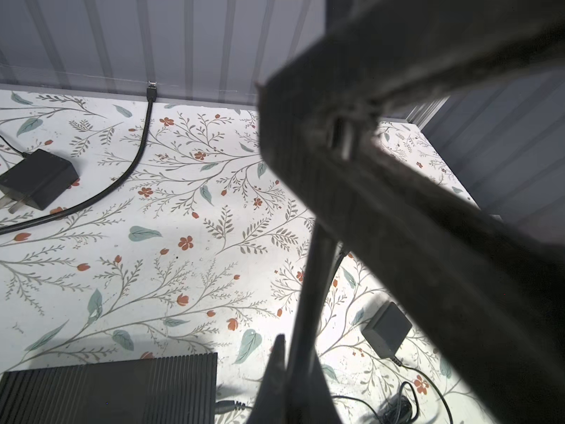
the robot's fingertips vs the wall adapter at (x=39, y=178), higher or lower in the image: lower
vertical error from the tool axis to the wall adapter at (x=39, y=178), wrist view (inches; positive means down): -0.4
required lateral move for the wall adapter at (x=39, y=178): left
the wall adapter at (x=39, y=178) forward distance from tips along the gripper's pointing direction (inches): 6.5
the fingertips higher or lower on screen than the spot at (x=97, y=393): higher
